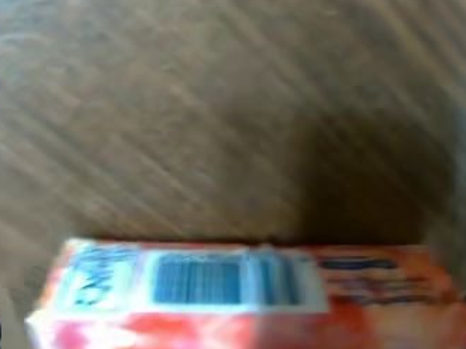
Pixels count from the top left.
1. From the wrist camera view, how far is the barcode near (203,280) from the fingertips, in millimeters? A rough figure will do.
21 mm
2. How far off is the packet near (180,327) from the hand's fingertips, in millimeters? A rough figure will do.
27 mm
